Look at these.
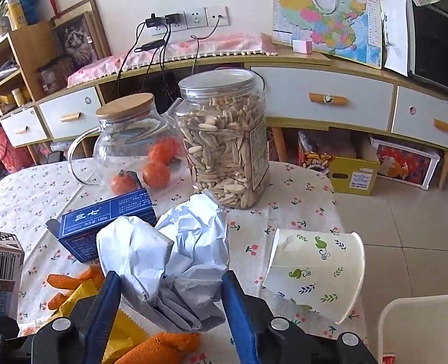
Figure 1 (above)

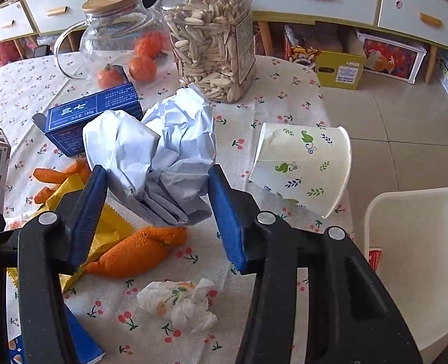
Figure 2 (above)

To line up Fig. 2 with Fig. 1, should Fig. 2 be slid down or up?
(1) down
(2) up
1
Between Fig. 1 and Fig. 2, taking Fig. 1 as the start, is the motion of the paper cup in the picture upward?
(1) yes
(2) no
1
